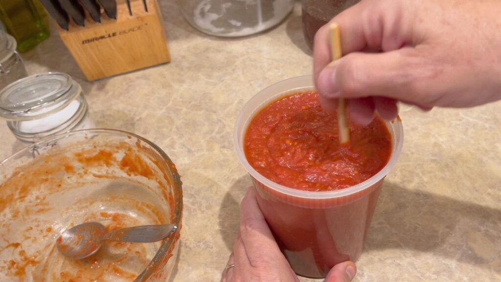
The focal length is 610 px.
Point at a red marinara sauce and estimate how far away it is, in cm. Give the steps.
Pixel: (313, 146)
Opposite edges: (245, 135), (389, 158)
Apparent size = sqrt((389 - 245)**2 + (158 - 135)**2) = 146 px
True size ~ 10.2 cm
Distance from the camera = focal length * true size / apparent size = 610 * 10.2 / 146 = 42.6 cm
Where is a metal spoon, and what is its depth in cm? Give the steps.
Pixel: (98, 233)
Opposite edges: (56, 243), (176, 228)
Apparent size = sqrt((176 - 56)**2 + (243 - 228)**2) = 121 px
True size ~ 10.2 cm
Distance from the camera = focal length * true size / apparent size = 610 * 10.2 / 121 = 51.4 cm
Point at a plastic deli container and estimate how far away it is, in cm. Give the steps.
Pixel: (313, 211)
Opposite edges: (264, 89), (342, 261)
Apparent size = sqrt((342 - 264)**2 + (261 - 89)**2) = 189 px
True size ~ 13.4 cm
Distance from the camera = focal length * true size / apparent size = 610 * 13.4 / 189 = 43.2 cm
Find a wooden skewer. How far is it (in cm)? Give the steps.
Pixel: (341, 101)
Opposite edges: (333, 22), (345, 144)
Apparent size = sqrt((345 - 333)**2 + (144 - 22)**2) = 123 px
True size ~ 7.7 cm
Distance from the camera = focal length * true size / apparent size = 610 * 7.7 / 123 = 38.2 cm
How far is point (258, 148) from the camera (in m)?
0.438
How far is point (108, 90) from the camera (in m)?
0.661
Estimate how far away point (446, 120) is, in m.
0.577
